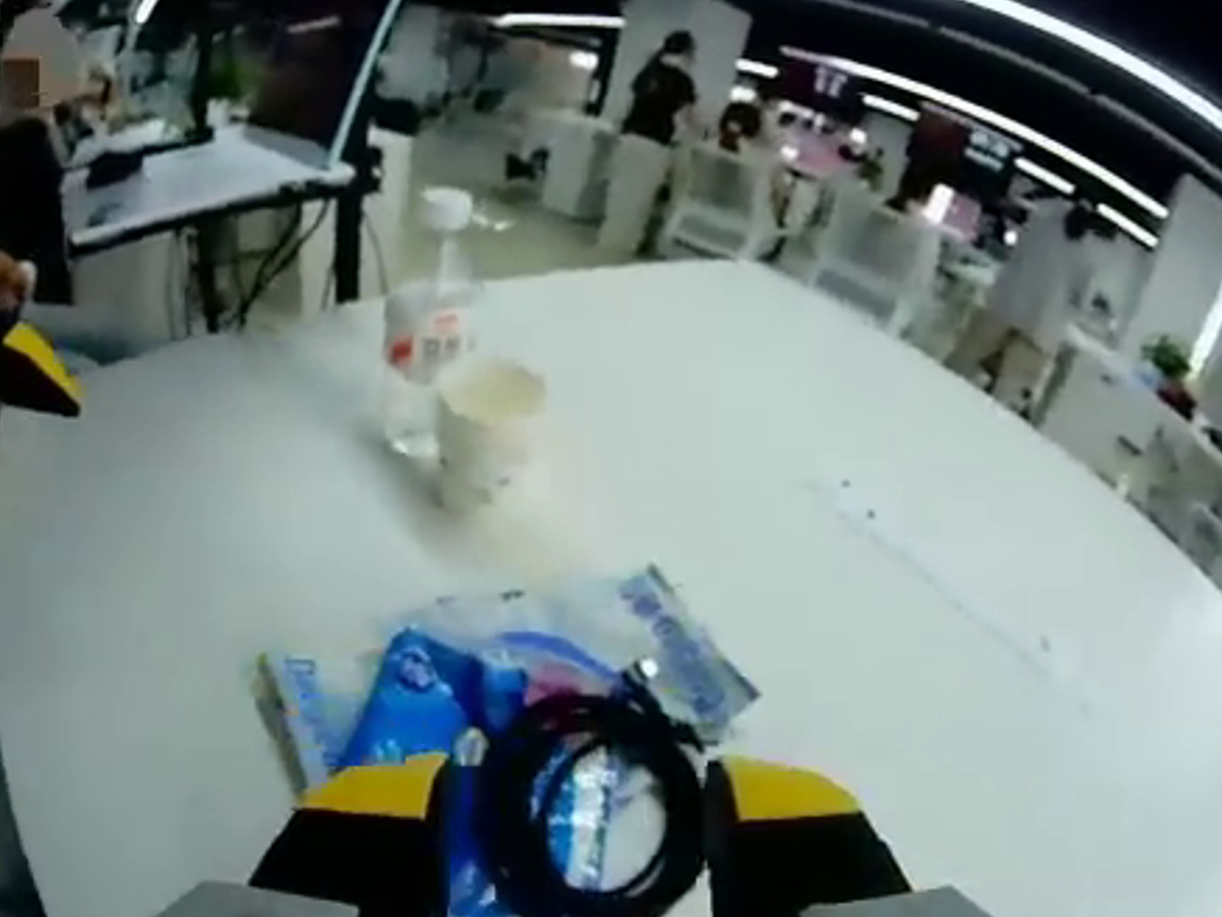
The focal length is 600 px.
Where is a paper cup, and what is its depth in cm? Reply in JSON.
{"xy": [493, 398], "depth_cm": 33.1}
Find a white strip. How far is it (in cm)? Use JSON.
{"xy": [966, 104], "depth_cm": 307.9}
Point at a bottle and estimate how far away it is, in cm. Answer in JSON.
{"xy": [423, 311], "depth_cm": 33.7}
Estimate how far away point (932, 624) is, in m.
0.365
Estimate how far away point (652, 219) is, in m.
3.287
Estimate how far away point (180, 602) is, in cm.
26.9
